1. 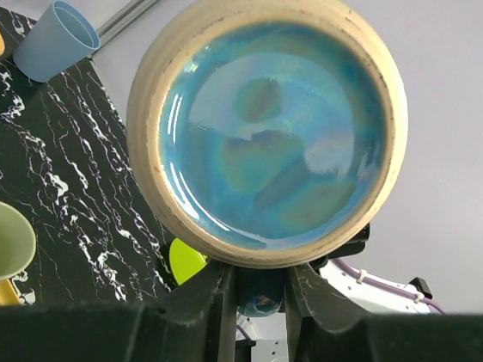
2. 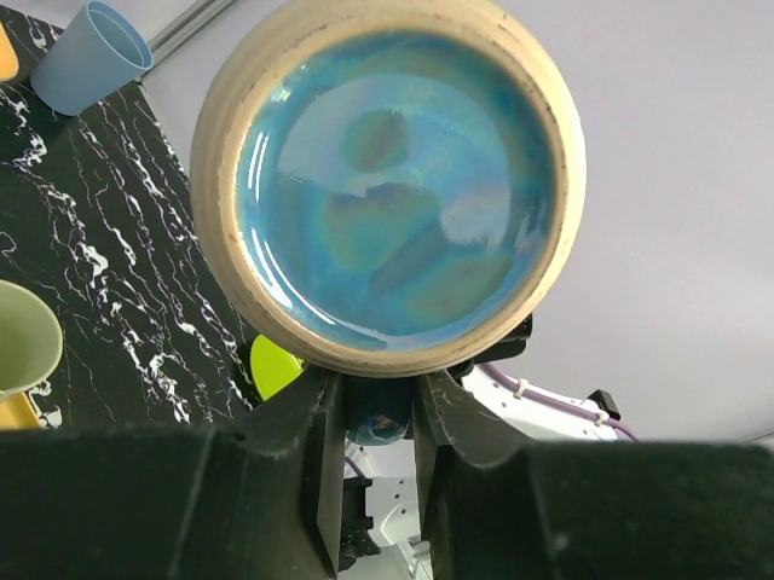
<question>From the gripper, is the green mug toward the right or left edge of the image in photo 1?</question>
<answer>left</answer>
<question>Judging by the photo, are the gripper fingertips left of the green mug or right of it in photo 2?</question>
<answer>right</answer>
